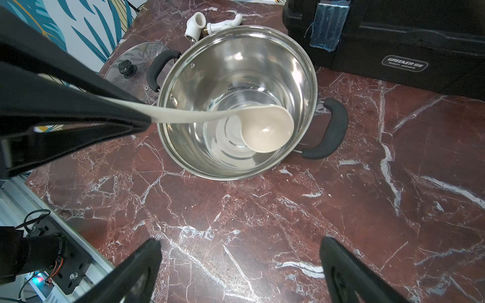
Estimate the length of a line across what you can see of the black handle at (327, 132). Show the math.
Actual size: about 7.6 cm
Opposite edges: (316, 159), (341, 103)
Size in the image = sqrt((341 - 316)^2 + (159 - 103)^2) = 61 px
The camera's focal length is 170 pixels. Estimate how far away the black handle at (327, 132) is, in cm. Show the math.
Depth = focal length * actual size / size in the image = 170 * 7.6 / 61 = 21.2 cm
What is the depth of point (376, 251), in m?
0.27
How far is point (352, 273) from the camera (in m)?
0.07
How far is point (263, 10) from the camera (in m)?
0.47
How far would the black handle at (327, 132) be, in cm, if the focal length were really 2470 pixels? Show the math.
Depth = focal length * actual size / size in the image = 2470 * 7.6 / 61 = 307.7 cm
